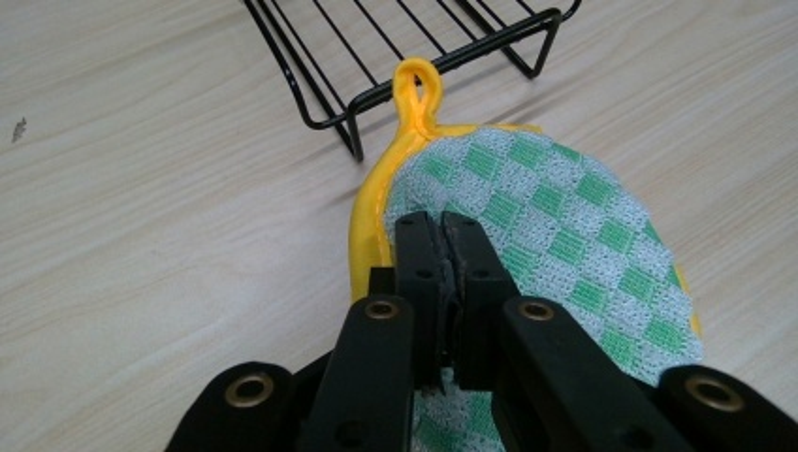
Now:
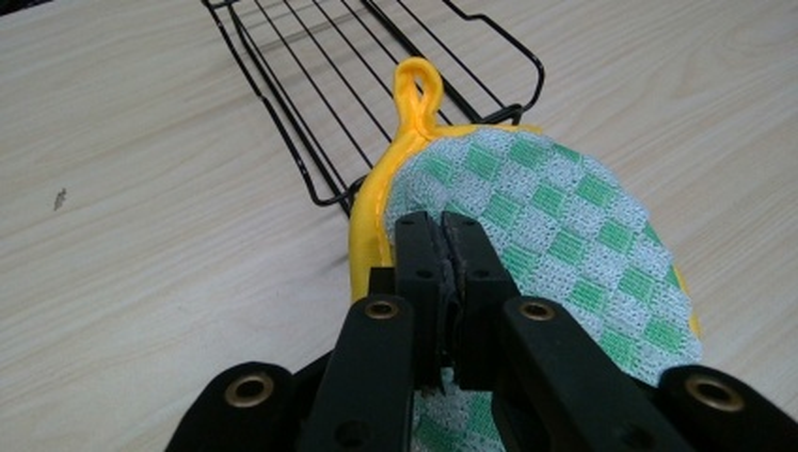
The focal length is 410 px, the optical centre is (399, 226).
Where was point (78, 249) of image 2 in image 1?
[39, 185]
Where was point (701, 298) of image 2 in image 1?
[772, 247]
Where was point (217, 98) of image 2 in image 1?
[200, 18]
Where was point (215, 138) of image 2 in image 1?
[197, 62]
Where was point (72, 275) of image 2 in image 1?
[32, 215]
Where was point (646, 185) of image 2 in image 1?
[705, 116]
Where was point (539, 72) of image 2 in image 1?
out of view
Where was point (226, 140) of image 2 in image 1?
[210, 64]
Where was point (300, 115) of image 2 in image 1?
[294, 36]
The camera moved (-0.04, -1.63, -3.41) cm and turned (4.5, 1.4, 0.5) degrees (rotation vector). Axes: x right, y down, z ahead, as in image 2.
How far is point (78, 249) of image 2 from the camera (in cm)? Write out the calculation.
In image 1: (39, 185)
Lens distortion: small
With the camera's turn undone = (39, 185) rotated by (-4.5, -1.4, -0.5) degrees = (22, 220)
Shift in x = 22 - 78 = -56 px
Pixels from centre = 22 - 399 = -377 px
Depth = (focal length * move right - pixels from centre * move ahead) / shift = (410 * (-0.04) - (-377) * (-3.41)) / (-56) = (-16.4 - 1285.57) / (-56) = -1301.97 / (-56) = 23.2 cm
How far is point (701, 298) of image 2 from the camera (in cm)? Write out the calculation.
In image 1: (772, 247)
Lens distortion: small
With the camera's turn undone = (772, 247) rotated by (-4.5, -1.4, -0.5) degrees = (757, 276)
Shift in x = 757 - 701 = 56 px
Pixels from centre = 757 - 399 = 358 px
Depth = (focal length * move right - pixels from centre * move ahead) / shift = (410 * (-0.04) - 358 * (-3.41)) / 56 = (-16.4 - (-1220.78)) / 56 = 1204.38 / 56 = 21.5 cm
